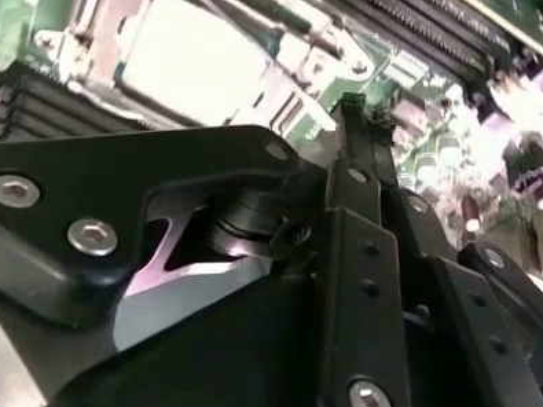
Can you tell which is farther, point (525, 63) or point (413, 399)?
point (525, 63)

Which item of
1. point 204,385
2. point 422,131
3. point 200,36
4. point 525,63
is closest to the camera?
point 204,385

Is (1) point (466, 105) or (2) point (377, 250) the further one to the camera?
(1) point (466, 105)

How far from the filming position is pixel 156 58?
18.0 centimetres

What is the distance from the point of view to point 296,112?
0.626 feet

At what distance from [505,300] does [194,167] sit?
2.58 inches

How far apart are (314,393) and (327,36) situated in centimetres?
12.9

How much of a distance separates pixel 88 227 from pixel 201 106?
12.3 centimetres

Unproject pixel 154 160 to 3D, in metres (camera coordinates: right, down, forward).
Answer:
(-0.020, -0.007, 0.094)

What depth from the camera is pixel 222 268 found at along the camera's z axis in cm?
11.1

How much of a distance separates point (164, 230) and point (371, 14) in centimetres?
9.9

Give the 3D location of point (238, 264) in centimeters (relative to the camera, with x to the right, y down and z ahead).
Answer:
(-0.6, 1.2, 11.2)

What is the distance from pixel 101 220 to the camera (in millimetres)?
78

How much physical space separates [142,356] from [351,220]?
4.4cm

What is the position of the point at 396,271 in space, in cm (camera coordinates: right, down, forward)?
(2.1, 1.1, 8.9)

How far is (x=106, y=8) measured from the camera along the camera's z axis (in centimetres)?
17.1

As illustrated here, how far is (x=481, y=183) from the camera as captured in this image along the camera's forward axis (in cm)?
20.5

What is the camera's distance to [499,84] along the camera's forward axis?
0.15 metres

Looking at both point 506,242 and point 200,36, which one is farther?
point 506,242

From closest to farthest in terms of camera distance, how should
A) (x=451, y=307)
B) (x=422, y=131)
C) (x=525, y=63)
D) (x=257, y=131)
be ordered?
(x=451, y=307) < (x=257, y=131) < (x=525, y=63) < (x=422, y=131)

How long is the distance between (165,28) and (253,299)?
0.12 meters

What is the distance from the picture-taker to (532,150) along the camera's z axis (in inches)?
7.35

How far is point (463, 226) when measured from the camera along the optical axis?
223 mm
